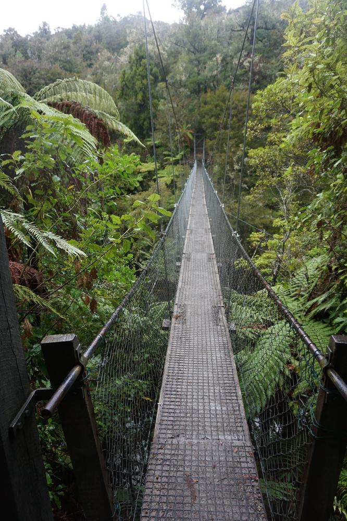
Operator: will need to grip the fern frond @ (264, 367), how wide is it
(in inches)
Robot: about 17.4 inches
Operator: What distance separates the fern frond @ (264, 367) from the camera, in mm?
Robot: about 2949 millimetres
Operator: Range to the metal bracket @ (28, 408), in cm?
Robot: about 123.4 centimetres
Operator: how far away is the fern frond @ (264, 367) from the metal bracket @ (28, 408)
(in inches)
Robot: about 84.9 inches
